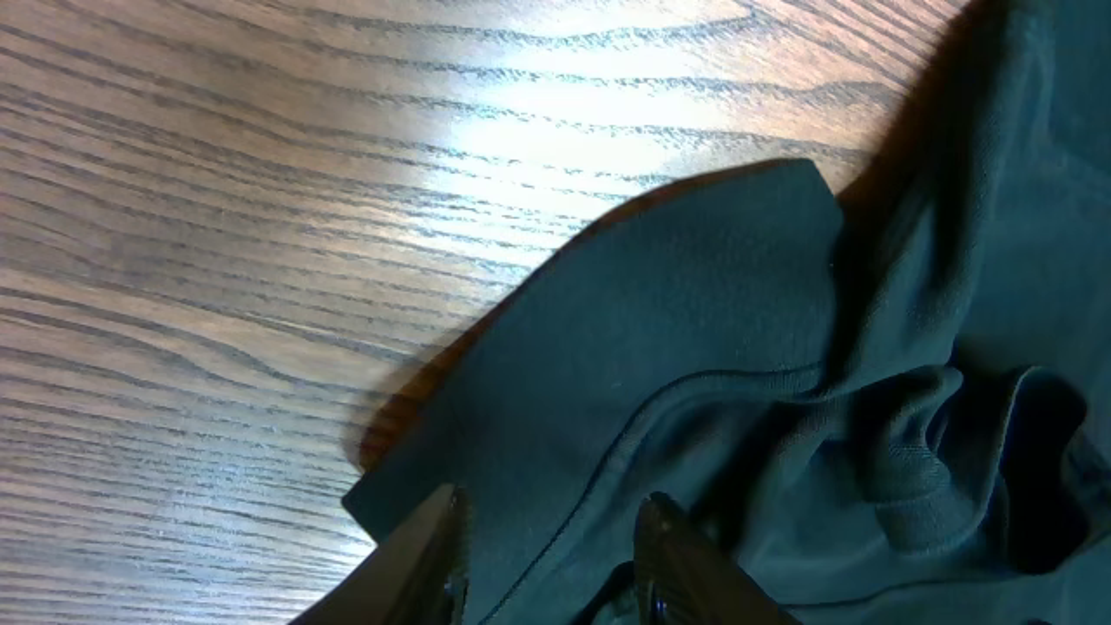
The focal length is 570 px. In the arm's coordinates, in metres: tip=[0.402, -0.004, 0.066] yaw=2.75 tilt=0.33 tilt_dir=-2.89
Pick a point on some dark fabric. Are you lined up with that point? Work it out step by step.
Dark fabric: at (747, 361)
Spot straight below the gripper: (490, 375)
Error right in the picture ≈ 0.075 m
Error up in the picture ≈ 0.002 m
Picture right, in the arm's axes = (cos(yaw), sin(yaw)) = (cos(2.75), sin(2.75)) = (-0.924, 0.382)
Picture up, in the arm's axes = (-sin(yaw), cos(yaw)) = (-0.382, -0.924)
Move = error right × picture right + error up × picture up = 0.075 × (-0.924, 0.382) + 0.002 × (-0.382, -0.924) = (-0.070, 0.027) m
New position = tip + move = (0.402, -0.004) + (-0.070, 0.027) = (0.332, 0.023) m
Length of the move = √((-0.070)² + 0.027²) = 0.075 m
Lined up (within 0.02 m)? 0.075 ≥ 0.02, so no
